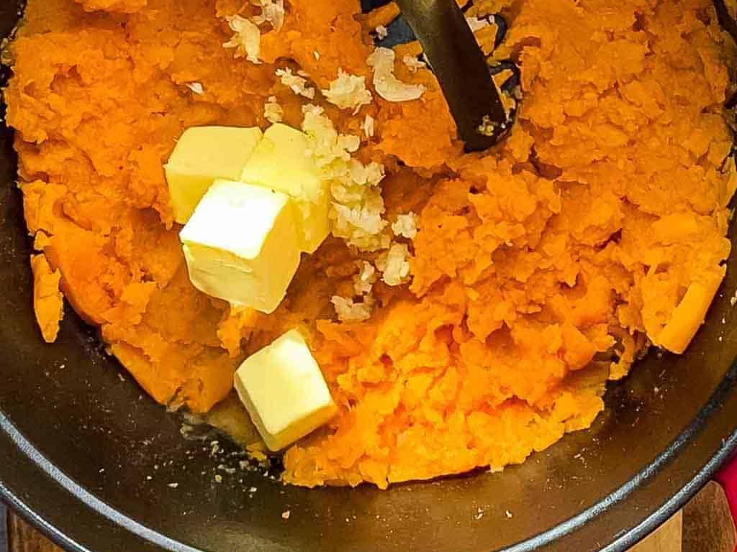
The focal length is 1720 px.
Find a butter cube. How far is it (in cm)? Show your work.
Position in the image: (242, 244)
Opposite edges: (224, 181), (260, 312)
Size in the image = sqrt((260 - 224)^2 + (312 - 181)^2) = 136 px
True size: about 4.5 cm
Distance = focal length * true size / size in the image = 1720 * 4.5 / 136 = 56.9 cm
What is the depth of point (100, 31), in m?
0.596
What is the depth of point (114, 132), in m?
0.591
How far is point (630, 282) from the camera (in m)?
0.584
